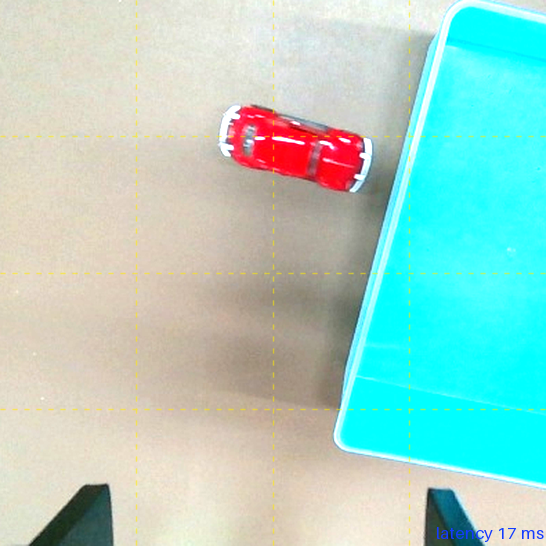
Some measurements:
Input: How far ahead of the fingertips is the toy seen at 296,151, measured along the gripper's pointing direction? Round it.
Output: 26 cm
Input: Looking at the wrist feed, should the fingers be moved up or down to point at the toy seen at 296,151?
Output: Up
